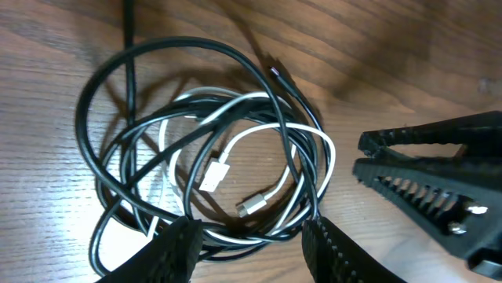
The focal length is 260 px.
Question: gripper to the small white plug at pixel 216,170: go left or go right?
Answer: left

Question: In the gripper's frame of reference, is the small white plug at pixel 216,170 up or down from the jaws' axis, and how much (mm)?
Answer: down 28 mm

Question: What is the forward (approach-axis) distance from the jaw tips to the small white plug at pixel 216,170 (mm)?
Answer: 87 mm

